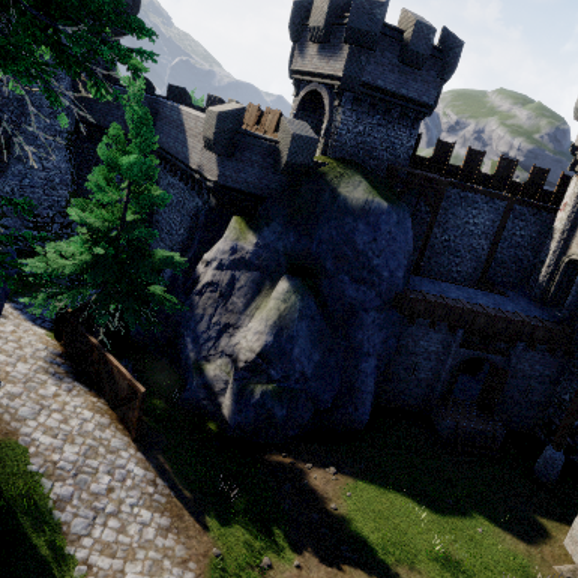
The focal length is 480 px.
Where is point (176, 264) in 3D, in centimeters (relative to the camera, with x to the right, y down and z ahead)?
(-447, -101, 1981)

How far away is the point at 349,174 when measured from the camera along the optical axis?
857 inches

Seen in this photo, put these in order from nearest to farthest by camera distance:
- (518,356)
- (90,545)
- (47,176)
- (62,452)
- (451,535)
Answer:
(90,545) < (62,452) < (451,535) < (518,356) < (47,176)

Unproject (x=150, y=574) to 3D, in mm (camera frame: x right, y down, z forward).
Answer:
(-3503, 7329, 12889)

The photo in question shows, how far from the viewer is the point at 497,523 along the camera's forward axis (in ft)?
57.1

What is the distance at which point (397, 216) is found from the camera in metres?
21.3

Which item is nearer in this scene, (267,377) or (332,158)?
(267,377)

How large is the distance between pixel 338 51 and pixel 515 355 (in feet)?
53.5

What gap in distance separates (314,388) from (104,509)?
338 inches

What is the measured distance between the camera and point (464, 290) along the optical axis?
79.7 feet

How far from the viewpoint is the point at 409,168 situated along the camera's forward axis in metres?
24.1

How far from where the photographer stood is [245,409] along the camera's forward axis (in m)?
19.2

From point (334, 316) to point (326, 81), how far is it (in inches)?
432

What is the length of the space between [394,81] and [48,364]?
18.5m

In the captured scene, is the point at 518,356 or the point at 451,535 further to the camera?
the point at 518,356

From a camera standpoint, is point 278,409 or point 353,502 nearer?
point 353,502

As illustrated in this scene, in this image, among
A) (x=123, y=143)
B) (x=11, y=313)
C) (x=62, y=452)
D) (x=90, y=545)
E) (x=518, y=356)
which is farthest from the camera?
(x=518, y=356)

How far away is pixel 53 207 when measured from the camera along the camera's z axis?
101 ft

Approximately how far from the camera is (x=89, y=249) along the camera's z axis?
17.5m

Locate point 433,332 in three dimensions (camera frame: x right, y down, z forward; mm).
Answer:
(6773, 1995, 21971)

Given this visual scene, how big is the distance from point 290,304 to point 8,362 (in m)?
9.95

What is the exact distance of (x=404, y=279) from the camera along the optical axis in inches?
868

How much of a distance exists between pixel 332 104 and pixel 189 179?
885cm
